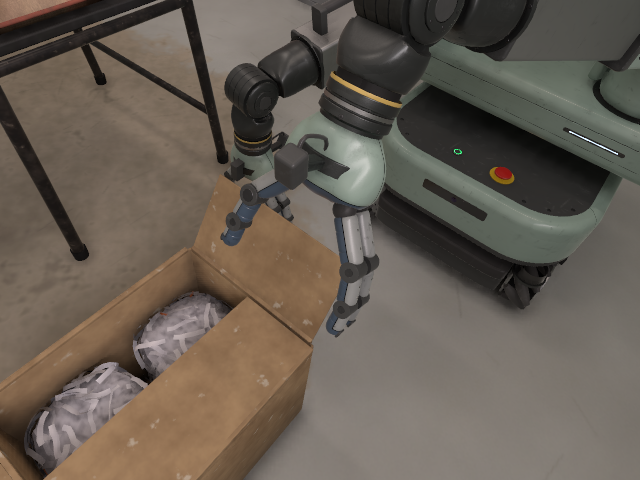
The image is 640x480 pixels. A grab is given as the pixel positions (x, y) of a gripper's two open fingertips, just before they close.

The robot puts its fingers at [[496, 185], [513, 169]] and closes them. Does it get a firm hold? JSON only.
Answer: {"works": true}

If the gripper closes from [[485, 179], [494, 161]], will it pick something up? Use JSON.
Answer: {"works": false, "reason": "slips"}

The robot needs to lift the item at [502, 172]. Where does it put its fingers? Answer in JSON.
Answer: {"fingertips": [[488, 169], [516, 181]]}

